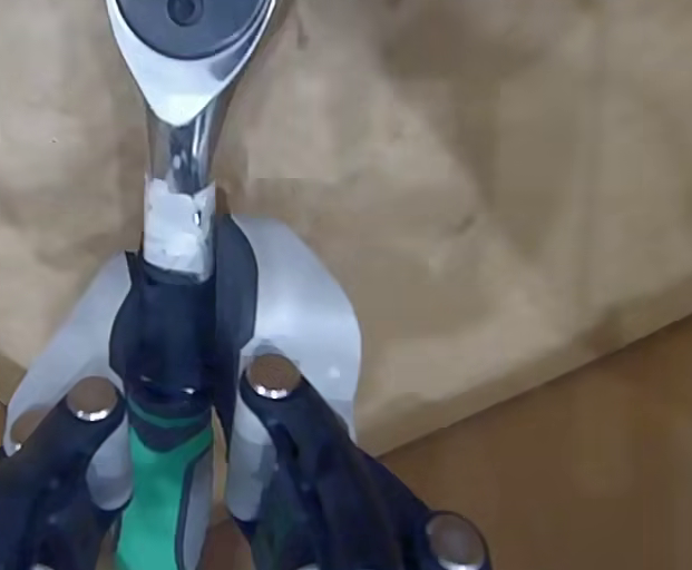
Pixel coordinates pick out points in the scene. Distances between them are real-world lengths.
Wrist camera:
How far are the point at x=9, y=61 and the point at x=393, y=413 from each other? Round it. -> roughly 0.15 m
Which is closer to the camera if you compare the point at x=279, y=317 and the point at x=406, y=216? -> It's the point at x=279, y=317.
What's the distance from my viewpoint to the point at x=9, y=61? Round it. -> 0.10 m from the camera.
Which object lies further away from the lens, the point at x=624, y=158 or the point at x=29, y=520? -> It would be the point at x=624, y=158.
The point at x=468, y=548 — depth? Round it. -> Roughly 0.08 m from the viewpoint.
